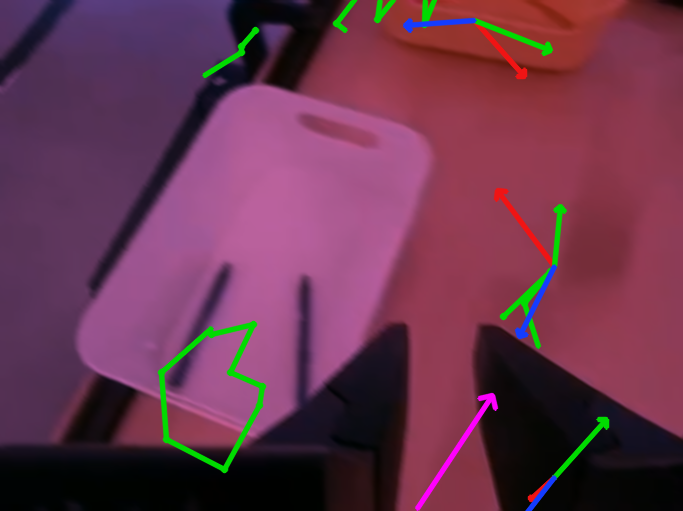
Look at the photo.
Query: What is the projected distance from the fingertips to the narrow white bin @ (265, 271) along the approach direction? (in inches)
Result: about 9.4 in
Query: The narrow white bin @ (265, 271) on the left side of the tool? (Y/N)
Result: Y
